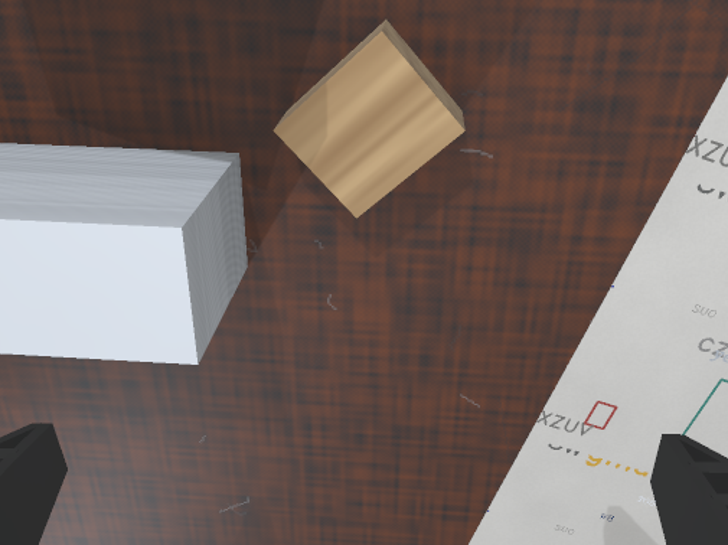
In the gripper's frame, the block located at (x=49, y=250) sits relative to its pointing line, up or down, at 19 mm up.
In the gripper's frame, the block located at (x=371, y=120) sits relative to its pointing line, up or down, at 37 mm up.
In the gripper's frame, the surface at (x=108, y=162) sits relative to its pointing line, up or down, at 23 mm up.
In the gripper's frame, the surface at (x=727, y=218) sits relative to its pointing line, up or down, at 8 mm up.
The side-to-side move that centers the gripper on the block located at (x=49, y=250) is 64 mm left.
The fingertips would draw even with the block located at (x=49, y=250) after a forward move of 35 mm.
